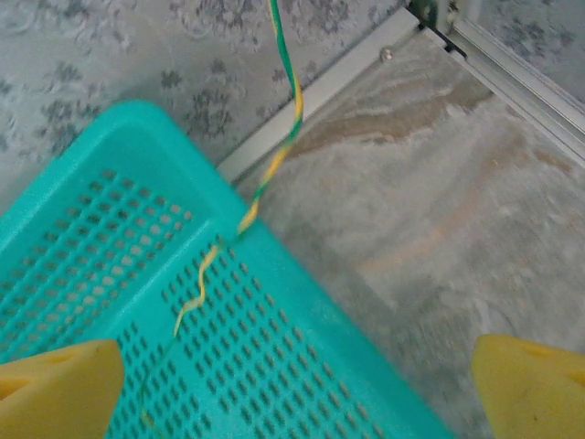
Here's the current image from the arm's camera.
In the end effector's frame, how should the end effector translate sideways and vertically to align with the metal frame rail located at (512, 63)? Shift 16.7 cm to the right and 6.5 cm up.
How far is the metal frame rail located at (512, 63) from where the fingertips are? My estimate: 28.7 cm.
